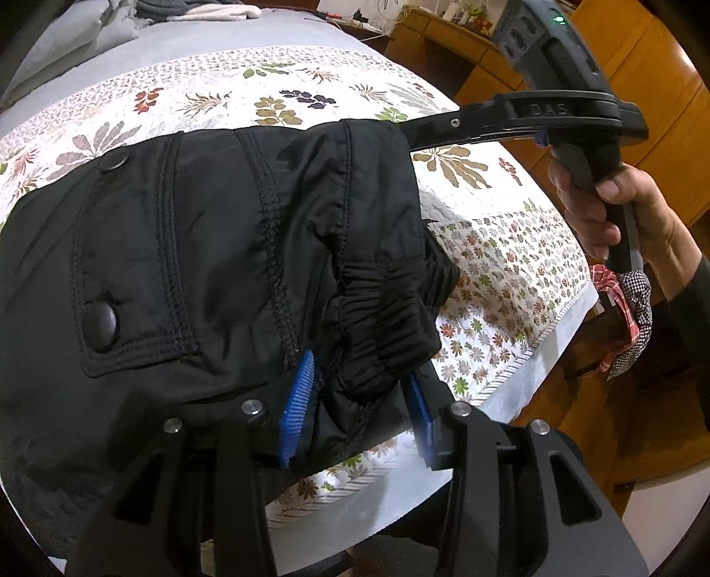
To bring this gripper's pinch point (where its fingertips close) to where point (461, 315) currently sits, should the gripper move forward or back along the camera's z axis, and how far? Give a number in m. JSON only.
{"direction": "forward", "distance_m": 0.099}

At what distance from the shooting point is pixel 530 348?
0.251 m

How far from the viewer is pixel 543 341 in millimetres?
268

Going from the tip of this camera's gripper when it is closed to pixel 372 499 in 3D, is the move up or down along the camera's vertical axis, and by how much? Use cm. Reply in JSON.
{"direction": "down", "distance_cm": 10.5}

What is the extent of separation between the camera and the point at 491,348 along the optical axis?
227 millimetres

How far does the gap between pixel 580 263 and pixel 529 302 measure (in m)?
0.238

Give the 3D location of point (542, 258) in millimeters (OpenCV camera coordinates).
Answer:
(267, -48, 324)

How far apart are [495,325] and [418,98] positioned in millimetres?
501

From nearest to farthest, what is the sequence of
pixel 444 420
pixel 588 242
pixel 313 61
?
pixel 444 420 < pixel 588 242 < pixel 313 61

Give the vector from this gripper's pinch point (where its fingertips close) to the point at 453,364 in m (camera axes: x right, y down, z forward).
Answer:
(0.079, 0.023, 0.076)

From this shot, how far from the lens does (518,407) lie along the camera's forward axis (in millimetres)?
222

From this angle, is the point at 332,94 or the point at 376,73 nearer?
the point at 332,94

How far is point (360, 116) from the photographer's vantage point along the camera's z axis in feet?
1.107

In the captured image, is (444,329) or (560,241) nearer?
(444,329)

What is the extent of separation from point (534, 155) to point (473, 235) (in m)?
1.298

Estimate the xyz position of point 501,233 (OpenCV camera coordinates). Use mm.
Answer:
(186, -76, 310)

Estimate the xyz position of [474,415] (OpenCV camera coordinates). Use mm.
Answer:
(35, 37, 71)

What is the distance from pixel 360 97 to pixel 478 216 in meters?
0.286

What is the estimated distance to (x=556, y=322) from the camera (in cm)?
29.1

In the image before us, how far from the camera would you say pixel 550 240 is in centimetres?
35.3

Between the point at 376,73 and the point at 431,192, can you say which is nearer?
the point at 431,192

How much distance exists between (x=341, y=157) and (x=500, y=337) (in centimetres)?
21.5

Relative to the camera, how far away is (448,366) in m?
0.205

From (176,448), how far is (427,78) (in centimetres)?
232.1

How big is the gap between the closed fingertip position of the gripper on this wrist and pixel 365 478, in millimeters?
90

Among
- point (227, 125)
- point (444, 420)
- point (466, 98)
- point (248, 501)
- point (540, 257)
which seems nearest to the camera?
point (248, 501)

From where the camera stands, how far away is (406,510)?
0.150 m
